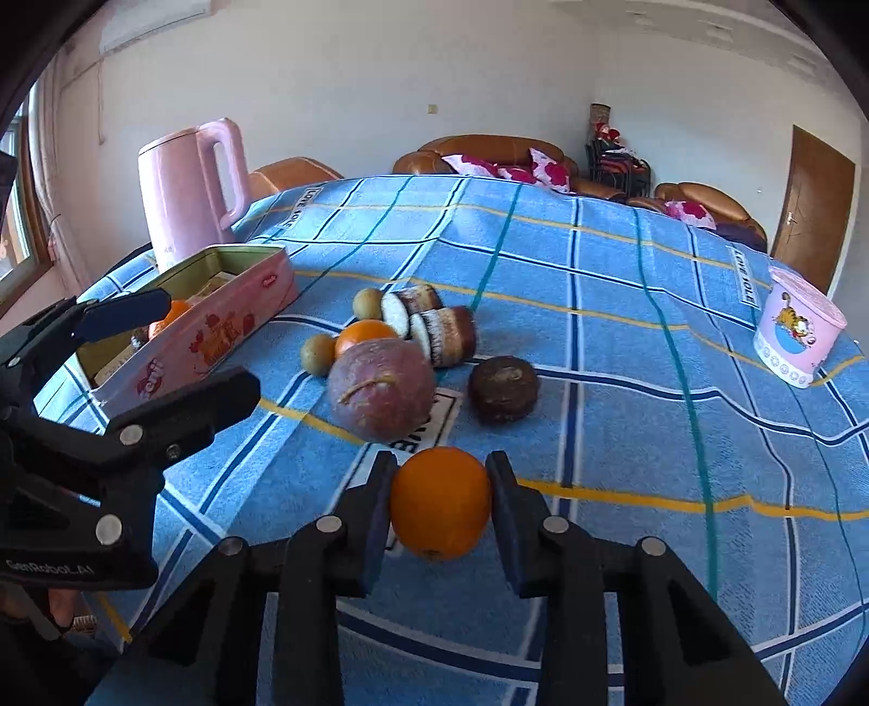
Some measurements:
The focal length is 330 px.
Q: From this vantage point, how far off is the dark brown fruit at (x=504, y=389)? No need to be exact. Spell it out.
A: Six inches
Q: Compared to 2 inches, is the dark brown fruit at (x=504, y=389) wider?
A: No
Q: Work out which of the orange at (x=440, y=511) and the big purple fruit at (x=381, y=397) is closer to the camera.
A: The orange
